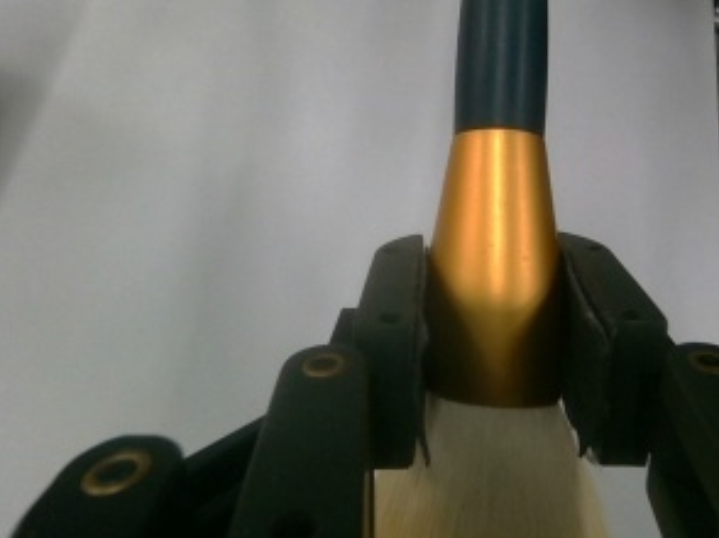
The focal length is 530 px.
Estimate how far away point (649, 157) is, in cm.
23.0
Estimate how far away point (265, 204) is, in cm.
19.6
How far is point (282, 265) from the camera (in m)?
0.189
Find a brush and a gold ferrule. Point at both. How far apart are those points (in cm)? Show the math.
Brush: at (505, 314), depth ≈ 7.5 cm
Gold ferrule: at (492, 282), depth ≈ 7.5 cm
Difference across the image ≈ 0.5 cm
Depth difference = 7.5 - 7.5 = 0.0 cm
Straight-line distance = √(difference across the image² + depth difference²) = √(0.5² + 0.0²) = 0.5 cm
